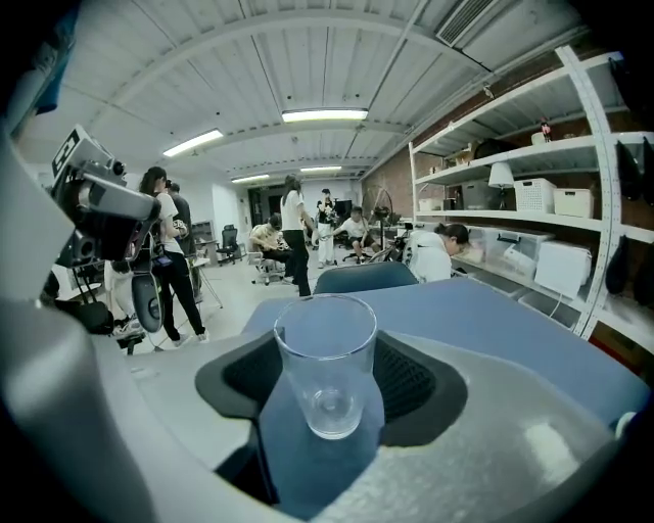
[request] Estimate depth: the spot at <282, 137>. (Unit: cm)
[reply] 278.5 centimetres
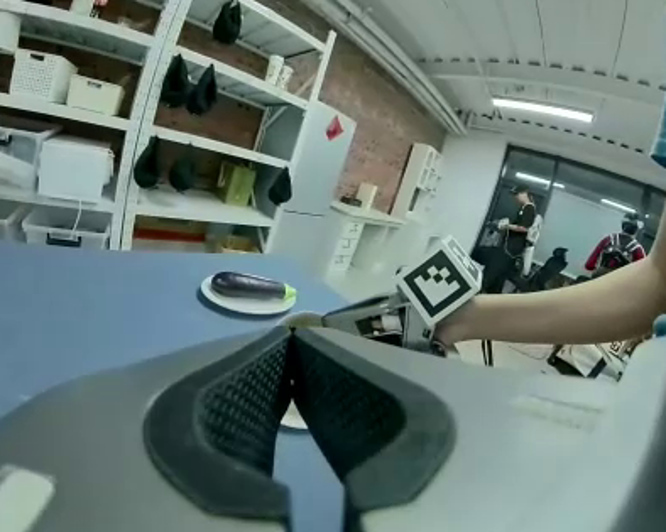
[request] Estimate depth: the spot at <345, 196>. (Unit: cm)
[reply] 305.9 centimetres
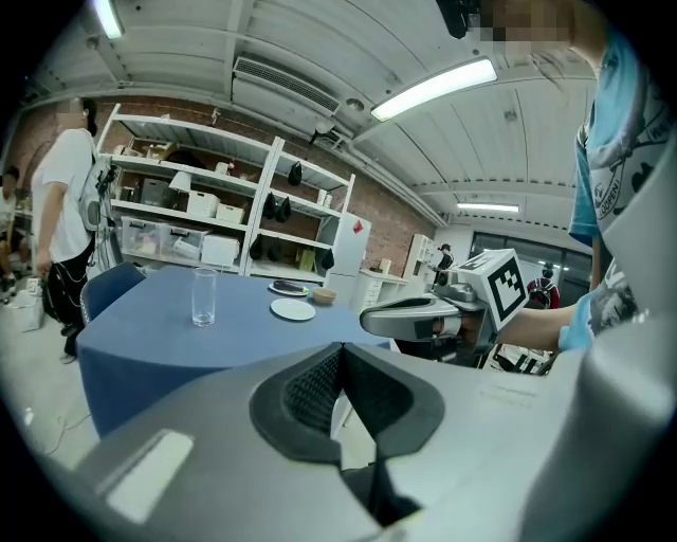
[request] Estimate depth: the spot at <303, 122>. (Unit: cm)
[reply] 162.9 centimetres
